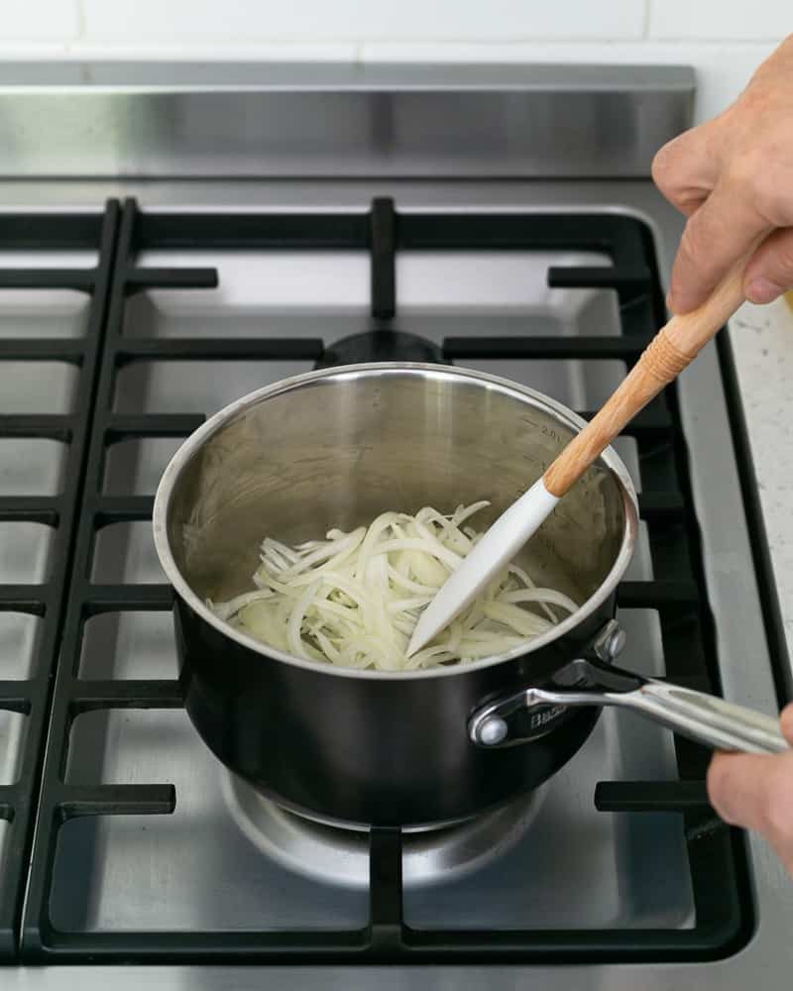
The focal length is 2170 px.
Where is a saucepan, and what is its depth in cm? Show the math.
Pixel: (431, 710)
Edges: (173, 457), (778, 749)
Size in the image = √((778 - 173)² + (749 - 457)²) = 672 px
Real size ≈ 26.1 cm
Depth = focal length × real size / size in the image = 2170 × 26.1 / 672 = 84.3 cm
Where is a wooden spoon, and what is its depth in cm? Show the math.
Pixel: (583, 453)
Edges: (407, 655), (755, 245)
Size in the image = √((755 - 407)² + (655 - 245)²) = 538 px
Real size ≈ 21.3 cm
Depth = focal length × real size / size in the image = 2170 × 21.3 / 538 = 85.9 cm
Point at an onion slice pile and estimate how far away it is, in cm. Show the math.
Pixel: (386, 595)
Edges: (207, 601), (576, 606)
Size in the image = √((576 - 207)² + (606 - 601)²) = 369 px
Real size ≈ 16.2 cm
Depth = focal length × real size / size in the image = 2170 × 16.2 / 369 = 95.3 cm
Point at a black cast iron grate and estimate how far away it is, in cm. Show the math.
Pixel: (165, 694)
Edges: (373, 206), (420, 961)
Size in the image = √((420 - 373)² + (961 - 206)²) = 756 px
Real size ≈ 32.6 cm
Depth = focal length × real size / size in the image = 2170 × 32.6 / 756 = 93.6 cm
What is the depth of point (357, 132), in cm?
117.2
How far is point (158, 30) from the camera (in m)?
1.159
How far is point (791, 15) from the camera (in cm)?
116.3
